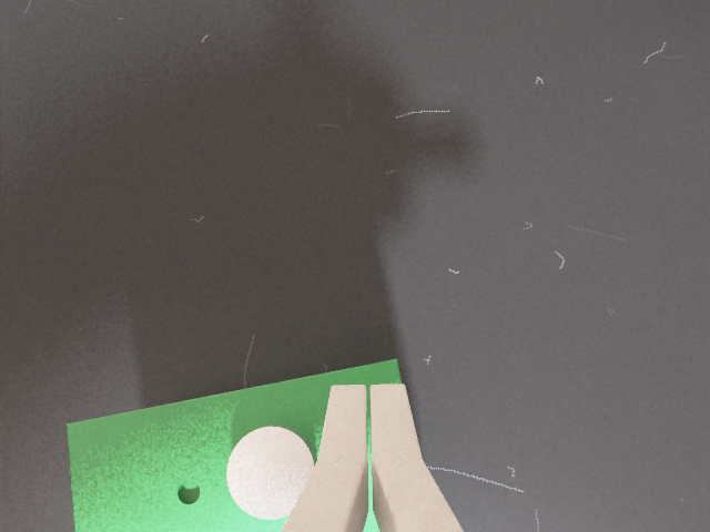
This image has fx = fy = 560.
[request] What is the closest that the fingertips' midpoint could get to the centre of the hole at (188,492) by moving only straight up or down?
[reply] 56 millimeters
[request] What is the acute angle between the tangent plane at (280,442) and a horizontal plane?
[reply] 0°
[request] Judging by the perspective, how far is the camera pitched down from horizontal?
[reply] 77°
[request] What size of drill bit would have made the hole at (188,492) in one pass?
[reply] 6 millimeters
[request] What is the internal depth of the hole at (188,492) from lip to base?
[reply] 3 millimeters
